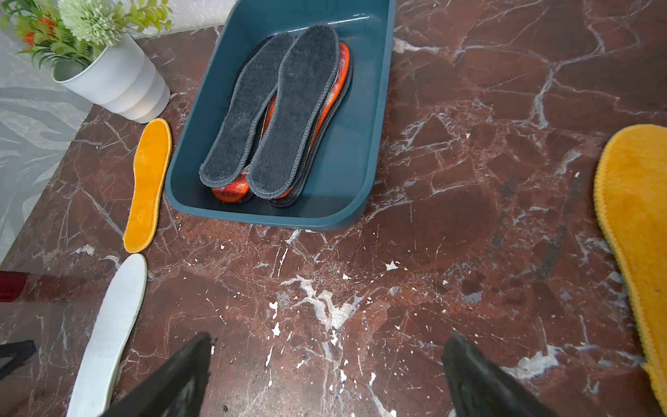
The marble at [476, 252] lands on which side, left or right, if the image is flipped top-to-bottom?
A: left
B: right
B
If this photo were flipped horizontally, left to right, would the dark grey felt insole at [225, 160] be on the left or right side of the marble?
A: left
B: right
B
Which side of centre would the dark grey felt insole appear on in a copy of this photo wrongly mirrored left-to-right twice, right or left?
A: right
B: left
B
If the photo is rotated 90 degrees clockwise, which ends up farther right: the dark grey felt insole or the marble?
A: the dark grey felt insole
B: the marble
A
